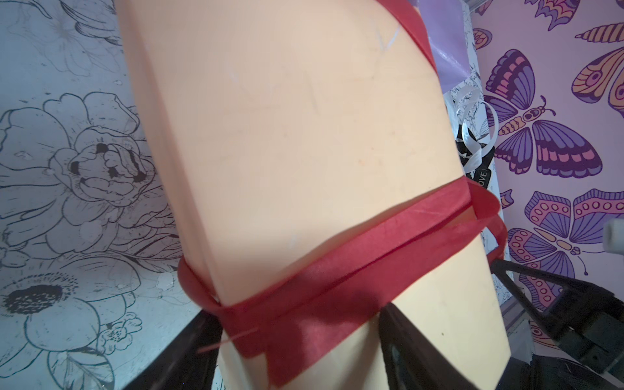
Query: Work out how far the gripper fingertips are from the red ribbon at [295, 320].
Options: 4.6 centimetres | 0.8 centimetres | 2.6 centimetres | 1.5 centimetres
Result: 2.6 centimetres
